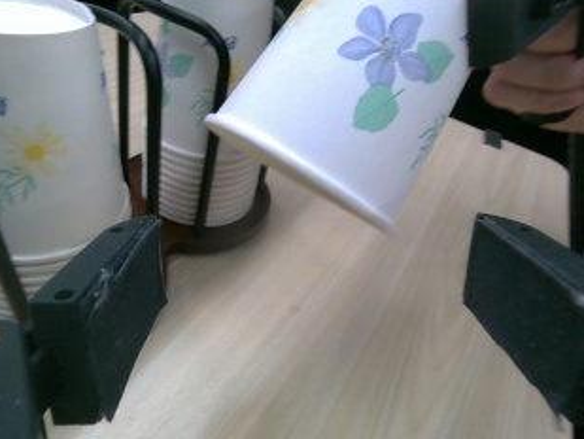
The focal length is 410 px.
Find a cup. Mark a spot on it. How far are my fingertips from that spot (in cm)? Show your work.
Where the fingertips would meet: at (309, 239), depth ≈ 11.4 cm
Cup: at (365, 78), depth ≈ 11.1 cm
Ahead = object depth - fingertip depth = 11.1 - 11.4 = -0.3 cm
Right of the fingertips ≈ 1.5 cm
Down from the fingertips ≈ -4.4 cm
Straight-line distance = √(ahead² + right² + down²) = √((-0.3)² + 1.5² + (-4.4)²) = 4.7 cm
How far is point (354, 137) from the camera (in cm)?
11.1
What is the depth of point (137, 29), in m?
0.157
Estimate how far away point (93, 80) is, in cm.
13.9
